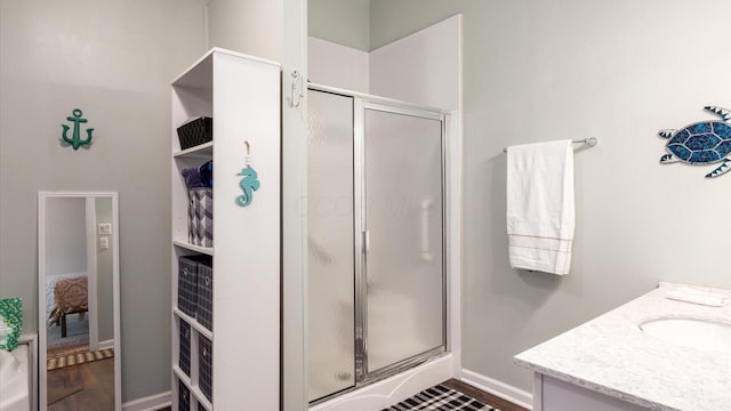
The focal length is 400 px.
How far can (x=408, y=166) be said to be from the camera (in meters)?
2.51

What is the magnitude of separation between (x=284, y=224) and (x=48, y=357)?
4.66ft

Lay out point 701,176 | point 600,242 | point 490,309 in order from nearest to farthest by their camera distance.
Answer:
1. point 701,176
2. point 600,242
3. point 490,309

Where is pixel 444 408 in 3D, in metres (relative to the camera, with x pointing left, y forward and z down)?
(-0.46, 2.31, 1.17)

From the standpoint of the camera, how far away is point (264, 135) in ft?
5.51

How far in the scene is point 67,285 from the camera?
204 centimetres

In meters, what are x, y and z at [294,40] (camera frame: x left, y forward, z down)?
(0.31, 1.76, -0.73)

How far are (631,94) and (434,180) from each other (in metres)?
1.15

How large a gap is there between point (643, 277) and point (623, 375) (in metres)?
1.26

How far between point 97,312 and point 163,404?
70 cm

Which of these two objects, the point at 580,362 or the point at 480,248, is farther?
the point at 480,248

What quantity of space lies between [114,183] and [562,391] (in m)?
2.33

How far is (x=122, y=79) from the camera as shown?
2.24 meters

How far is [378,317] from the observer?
92.6 inches

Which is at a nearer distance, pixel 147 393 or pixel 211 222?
pixel 211 222

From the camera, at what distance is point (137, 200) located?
2301mm

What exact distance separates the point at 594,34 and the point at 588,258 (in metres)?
1.15

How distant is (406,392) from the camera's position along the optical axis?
7.95 ft

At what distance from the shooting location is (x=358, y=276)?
223cm

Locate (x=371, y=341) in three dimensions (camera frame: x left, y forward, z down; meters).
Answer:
(-0.04, 2.29, 0.78)

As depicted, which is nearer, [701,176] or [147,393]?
[701,176]

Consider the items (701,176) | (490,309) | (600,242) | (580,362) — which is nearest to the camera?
(580,362)

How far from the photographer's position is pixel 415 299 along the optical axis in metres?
2.55
